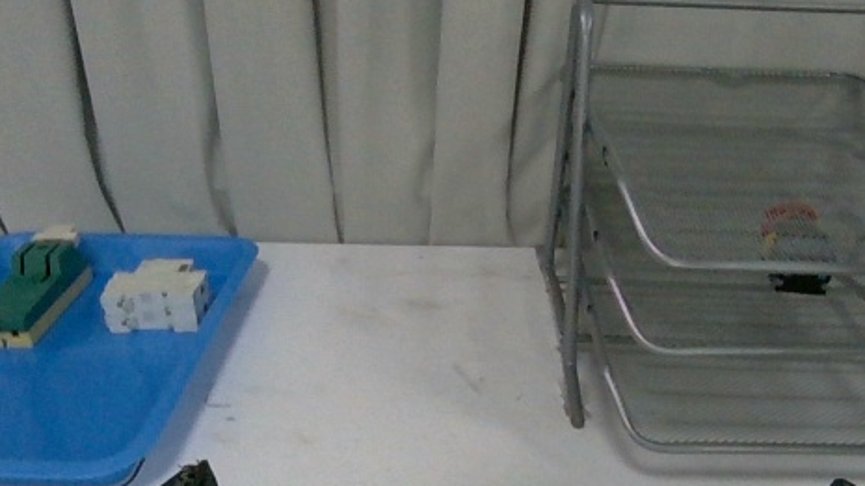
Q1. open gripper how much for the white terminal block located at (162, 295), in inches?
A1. Roughly 3.3 in.

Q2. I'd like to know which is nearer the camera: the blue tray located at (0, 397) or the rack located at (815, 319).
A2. That would be the blue tray.

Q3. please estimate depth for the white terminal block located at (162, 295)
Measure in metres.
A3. 0.603 m or so.

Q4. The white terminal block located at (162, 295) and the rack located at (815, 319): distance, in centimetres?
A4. approx 54.8 cm

